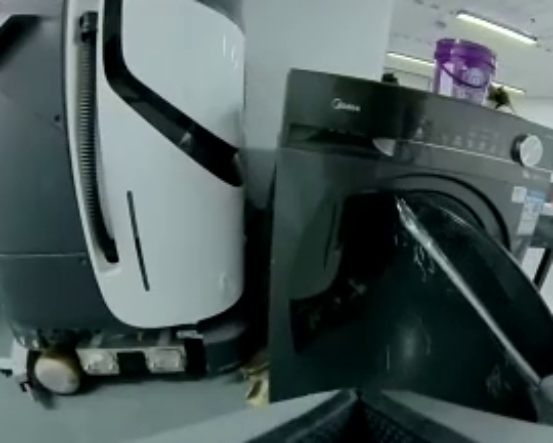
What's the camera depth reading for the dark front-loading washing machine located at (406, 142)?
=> 50.2 centimeters
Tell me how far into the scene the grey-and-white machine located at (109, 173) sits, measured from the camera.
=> 63.9 centimeters
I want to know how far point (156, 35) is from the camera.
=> 58.4 centimeters
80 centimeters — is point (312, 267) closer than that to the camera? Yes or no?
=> yes
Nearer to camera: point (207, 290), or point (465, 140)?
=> point (465, 140)
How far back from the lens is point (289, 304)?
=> 63.5 centimeters
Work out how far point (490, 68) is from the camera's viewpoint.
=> 61.0 centimeters
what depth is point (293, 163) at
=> 54.3 centimeters
